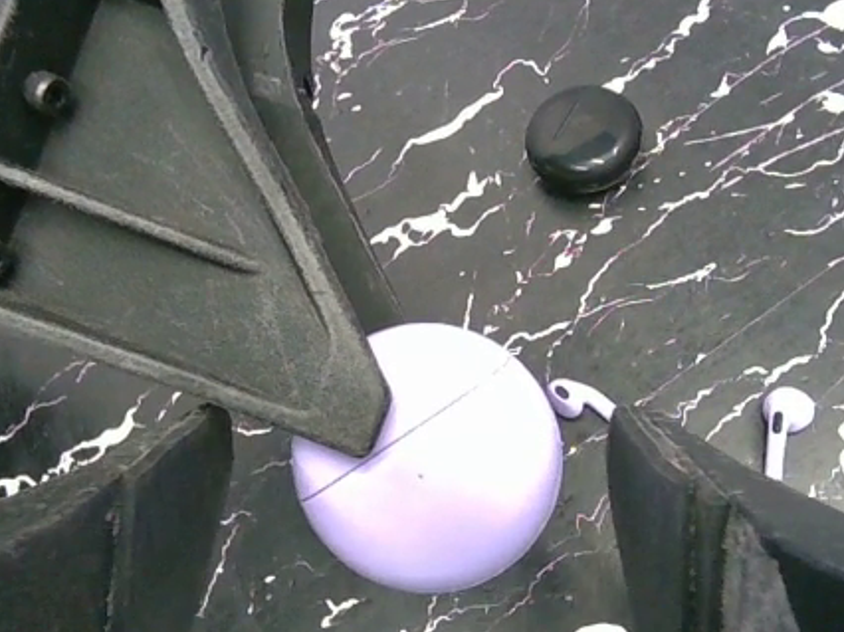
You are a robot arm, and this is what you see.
The black puck has a width of 4.8 cm.
